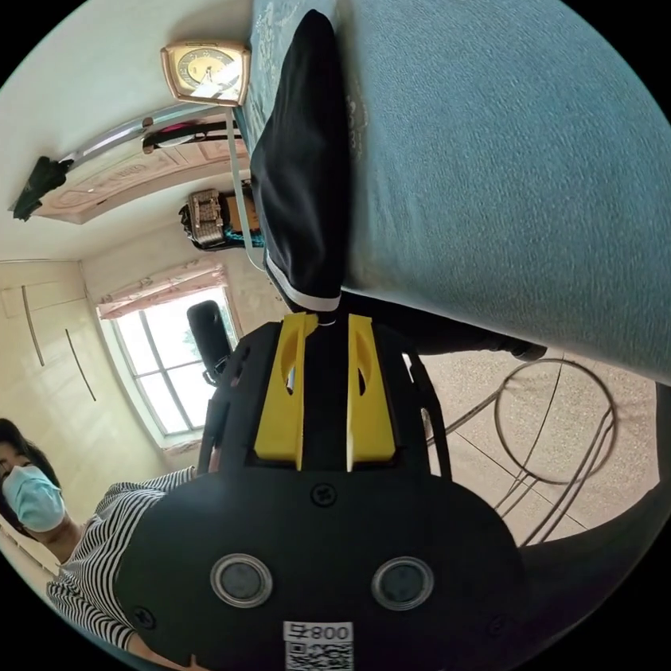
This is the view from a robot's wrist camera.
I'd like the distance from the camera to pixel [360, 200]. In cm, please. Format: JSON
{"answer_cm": 13.4}
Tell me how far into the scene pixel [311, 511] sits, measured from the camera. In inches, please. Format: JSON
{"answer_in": 1.7}
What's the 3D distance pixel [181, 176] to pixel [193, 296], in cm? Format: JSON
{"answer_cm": 154.6}
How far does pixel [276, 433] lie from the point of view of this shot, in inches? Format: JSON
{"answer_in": 2.6}
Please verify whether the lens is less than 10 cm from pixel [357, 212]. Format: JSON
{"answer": false}
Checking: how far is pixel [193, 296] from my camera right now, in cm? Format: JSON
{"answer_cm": 242.3}
